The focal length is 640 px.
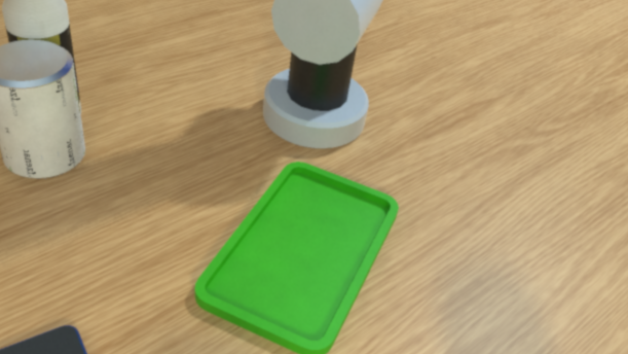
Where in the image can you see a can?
(34, 107)

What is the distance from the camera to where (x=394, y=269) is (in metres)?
0.57

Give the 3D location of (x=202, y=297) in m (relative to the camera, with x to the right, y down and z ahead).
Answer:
(-0.088, 0.096, 0.515)

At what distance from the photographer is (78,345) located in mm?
475

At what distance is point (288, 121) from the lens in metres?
0.67

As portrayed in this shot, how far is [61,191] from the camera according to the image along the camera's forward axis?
59.6cm

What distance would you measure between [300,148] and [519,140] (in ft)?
0.86

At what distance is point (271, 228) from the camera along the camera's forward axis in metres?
0.59

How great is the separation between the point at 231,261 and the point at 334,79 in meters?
0.22

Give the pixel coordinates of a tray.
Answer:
(299, 258)

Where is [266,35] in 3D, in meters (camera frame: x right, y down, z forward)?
(-0.063, -0.189, 0.849)

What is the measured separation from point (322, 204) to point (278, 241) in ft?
0.22

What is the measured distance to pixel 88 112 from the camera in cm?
68.6

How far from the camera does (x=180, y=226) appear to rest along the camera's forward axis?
58.2 cm

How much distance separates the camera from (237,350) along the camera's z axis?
1.629ft
